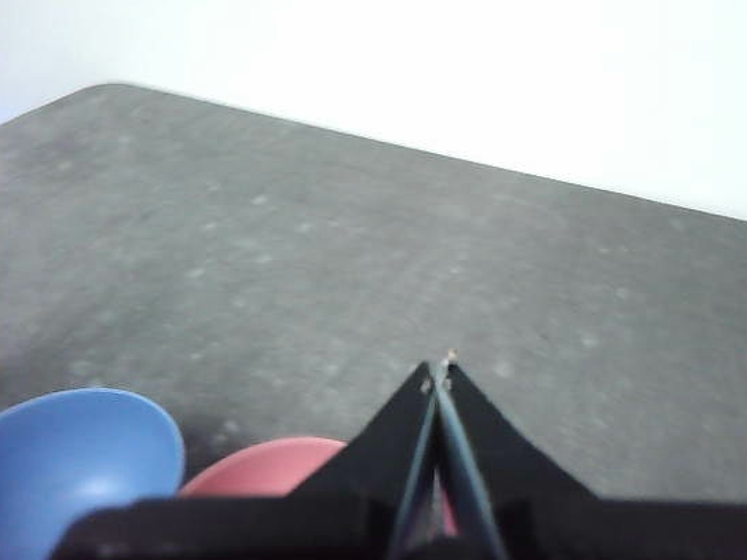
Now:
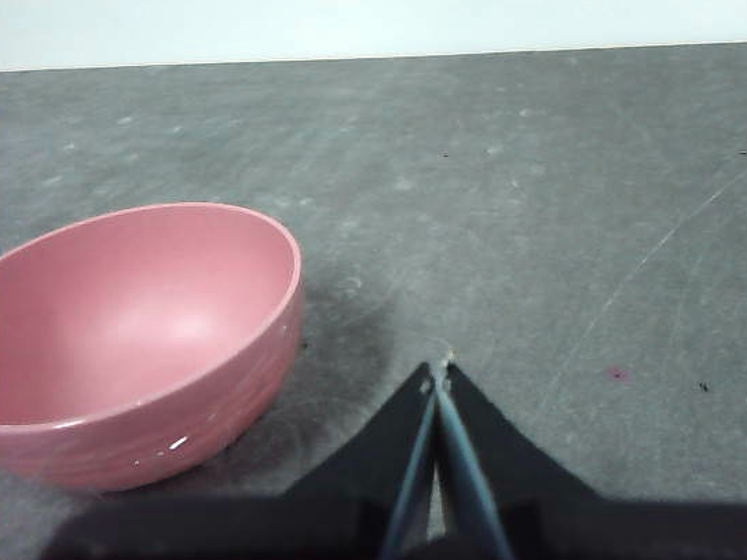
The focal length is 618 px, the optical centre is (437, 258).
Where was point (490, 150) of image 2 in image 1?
[586, 342]
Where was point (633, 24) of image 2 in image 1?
[742, 199]
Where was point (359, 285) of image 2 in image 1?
hidden
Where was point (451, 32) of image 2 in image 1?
[566, 162]
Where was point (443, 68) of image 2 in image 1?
[551, 201]
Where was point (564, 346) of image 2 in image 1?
out of view
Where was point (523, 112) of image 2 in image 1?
[622, 292]
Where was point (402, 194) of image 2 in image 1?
[503, 384]
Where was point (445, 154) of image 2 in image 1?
[544, 336]
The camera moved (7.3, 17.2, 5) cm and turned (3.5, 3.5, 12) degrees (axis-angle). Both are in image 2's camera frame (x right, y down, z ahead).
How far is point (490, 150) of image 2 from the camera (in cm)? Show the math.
In image 1: (586, 342)
Lens distortion: small
With the camera's turn undone = (586, 342) rotated by (-3.5, -3.5, -12) degrees = (566, 350)
Disparity in y = 350 - 150 = 200 px
Pixels from centre = 350 - 258 = 92 px
Depth = (focal length · move down - pixels from centre · move ahead) / disparity = (618 · 17.2 - 92 · 5) / 200 = (10629.6 - 460) / 200 = 10169.6 / 200 = 50.8 cm
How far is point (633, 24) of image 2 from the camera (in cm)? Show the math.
In image 1: (742, 199)
Lens distortion: small
With the camera's turn undone = (742, 199) rotated by (-3.5, -3.5, -12) degrees = (681, 182)
Disparity in y = 182 - 24 = 158 px
Pixels from centre = 182 - 258 = -76 px
Depth = (focal length · move down - pixels from centre · move ahead) / disparity = (618 · 17.2 - (-76) · 5) / 158 = (10629.6 - (-380)) / 158 = 11009.6 / 158 = 69.7 cm
